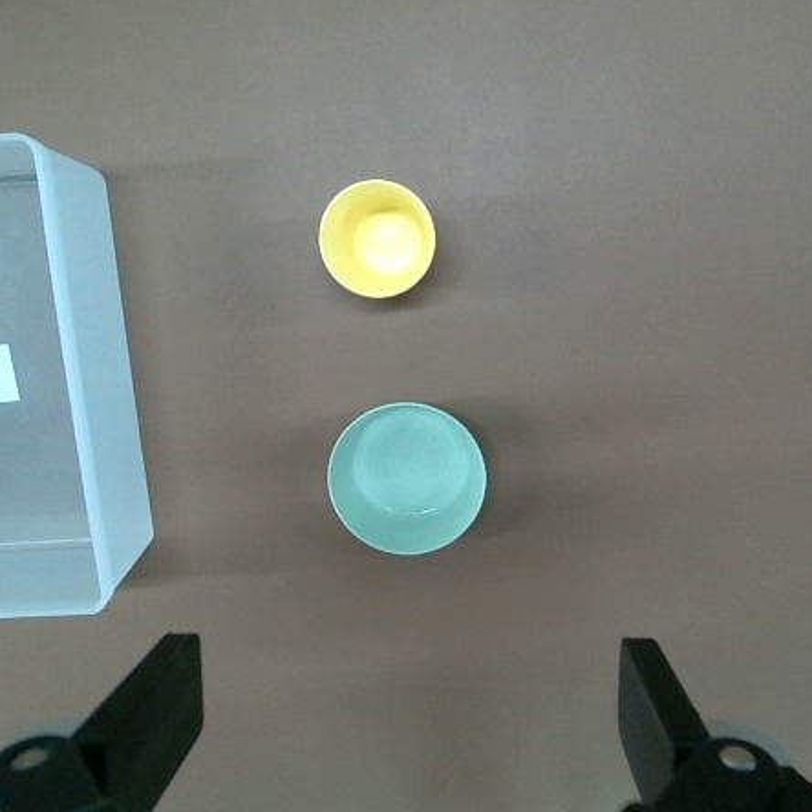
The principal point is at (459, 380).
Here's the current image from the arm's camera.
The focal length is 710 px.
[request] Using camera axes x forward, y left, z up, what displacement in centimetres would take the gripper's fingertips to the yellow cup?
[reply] (37.8, 5.2, 17.0)
